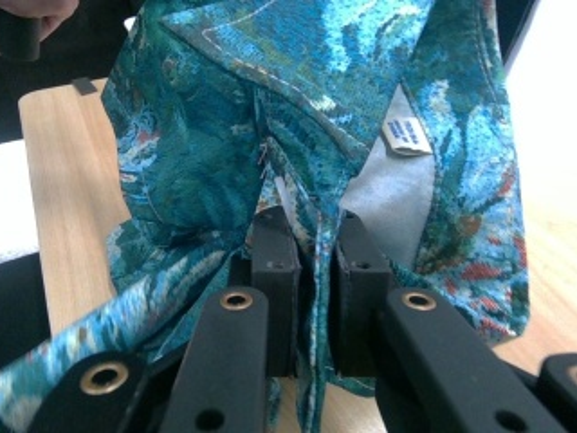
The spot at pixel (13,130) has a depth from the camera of 106.2 centimeters.
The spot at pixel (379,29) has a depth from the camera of 10.2 centimeters.
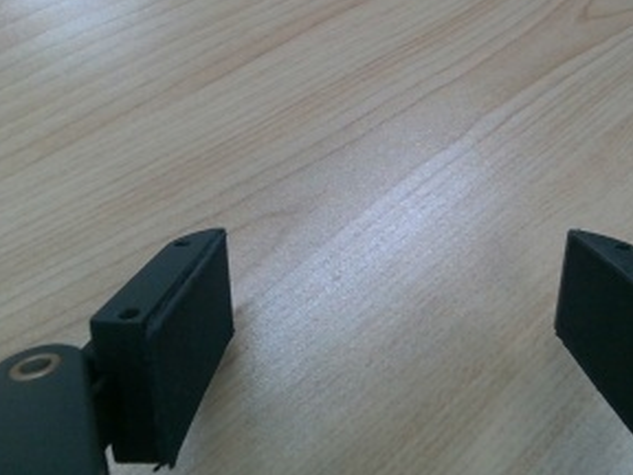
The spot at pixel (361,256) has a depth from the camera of 12.0 centimeters.
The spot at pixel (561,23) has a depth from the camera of 16.9 centimeters.
